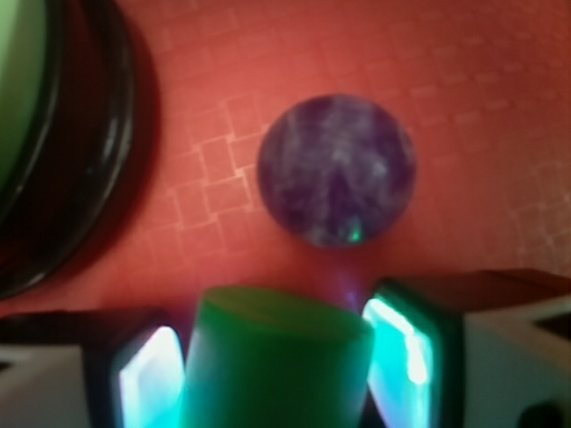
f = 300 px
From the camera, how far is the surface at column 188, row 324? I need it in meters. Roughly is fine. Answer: 0.07 m.
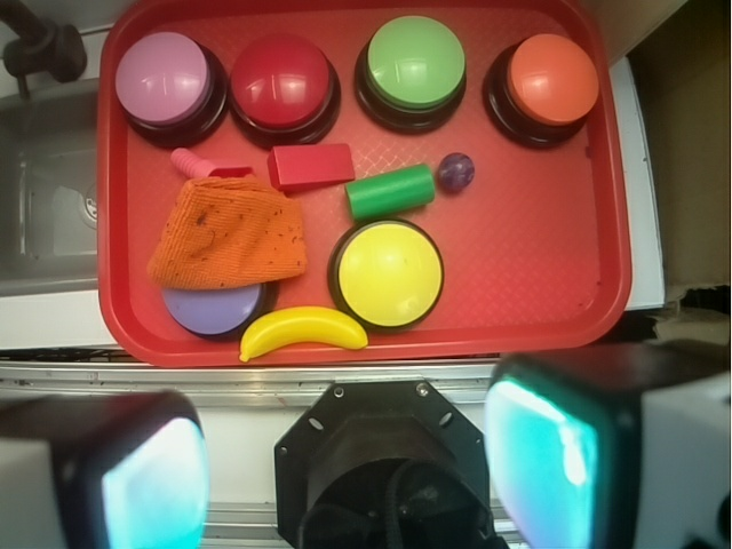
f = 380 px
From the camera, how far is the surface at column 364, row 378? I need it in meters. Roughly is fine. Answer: 0.28 m.
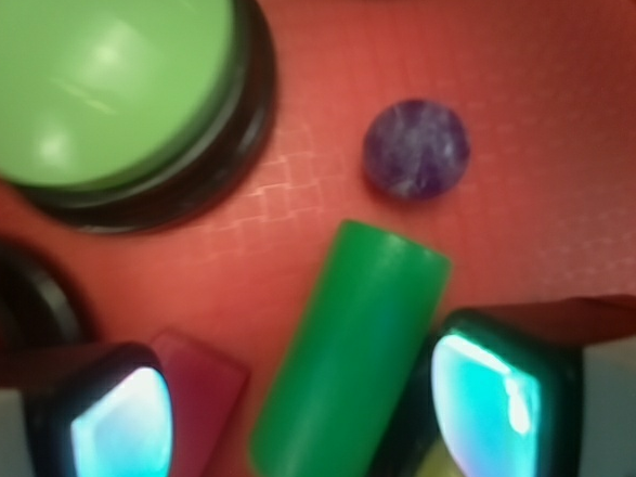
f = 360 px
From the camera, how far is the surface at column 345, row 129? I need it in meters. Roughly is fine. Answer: 0.11 m.
